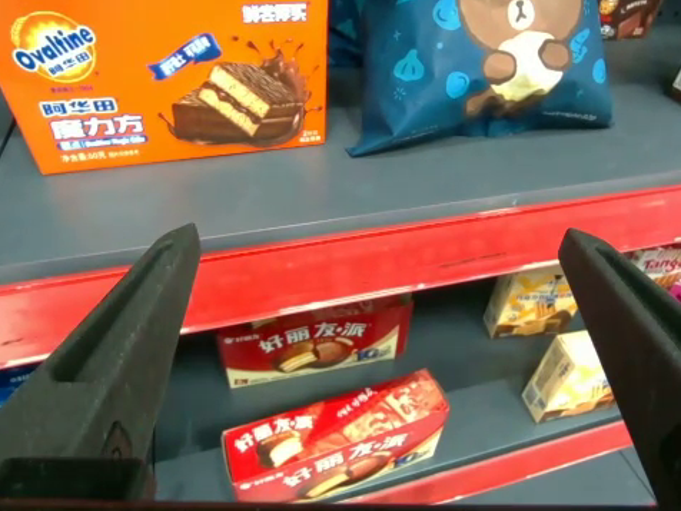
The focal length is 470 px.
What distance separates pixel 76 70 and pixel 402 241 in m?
0.199

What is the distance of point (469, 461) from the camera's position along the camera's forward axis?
578mm

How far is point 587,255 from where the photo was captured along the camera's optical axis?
0.110 meters

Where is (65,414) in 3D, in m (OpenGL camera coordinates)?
(-0.040, -0.023, -0.069)

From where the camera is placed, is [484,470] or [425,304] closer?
[484,470]

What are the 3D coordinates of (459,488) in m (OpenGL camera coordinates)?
(0.152, -0.298, -0.594)

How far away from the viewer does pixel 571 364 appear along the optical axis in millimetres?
557

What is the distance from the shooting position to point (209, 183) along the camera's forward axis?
28.0 cm

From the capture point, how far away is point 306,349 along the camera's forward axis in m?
0.639

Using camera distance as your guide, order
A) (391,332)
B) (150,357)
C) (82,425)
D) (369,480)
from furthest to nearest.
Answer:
1. (391,332)
2. (369,480)
3. (150,357)
4. (82,425)

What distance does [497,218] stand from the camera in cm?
27.8

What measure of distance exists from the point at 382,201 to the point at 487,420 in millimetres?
463

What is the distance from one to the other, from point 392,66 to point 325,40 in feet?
0.156

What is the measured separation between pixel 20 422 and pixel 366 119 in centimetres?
28.8

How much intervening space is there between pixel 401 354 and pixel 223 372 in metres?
0.259

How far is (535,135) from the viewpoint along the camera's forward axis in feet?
1.109

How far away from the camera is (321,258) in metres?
0.257

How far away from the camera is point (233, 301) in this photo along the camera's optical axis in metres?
0.252

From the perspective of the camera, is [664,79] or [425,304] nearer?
[664,79]

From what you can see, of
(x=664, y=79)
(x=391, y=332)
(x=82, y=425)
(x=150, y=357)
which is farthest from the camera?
(x=391, y=332)

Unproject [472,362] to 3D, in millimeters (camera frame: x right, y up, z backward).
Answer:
(197, -160, -698)

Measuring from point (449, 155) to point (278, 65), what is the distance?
12.5 centimetres

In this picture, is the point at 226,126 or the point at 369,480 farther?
the point at 369,480
